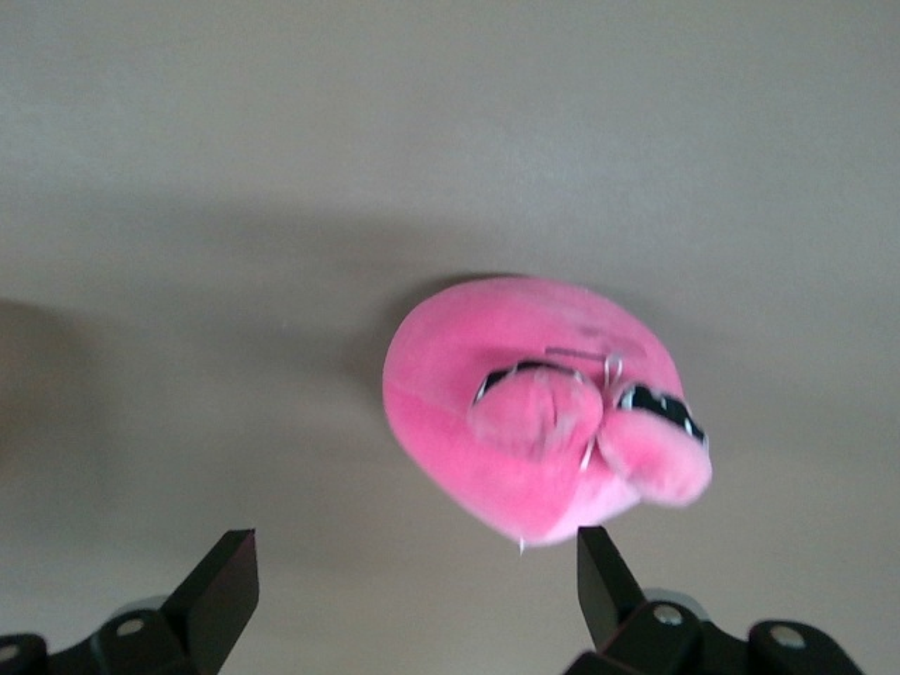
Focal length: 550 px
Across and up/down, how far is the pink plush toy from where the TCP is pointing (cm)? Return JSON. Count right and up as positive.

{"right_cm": 7.8, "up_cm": 1.1}

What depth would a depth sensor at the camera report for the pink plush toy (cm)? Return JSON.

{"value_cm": 23.0}

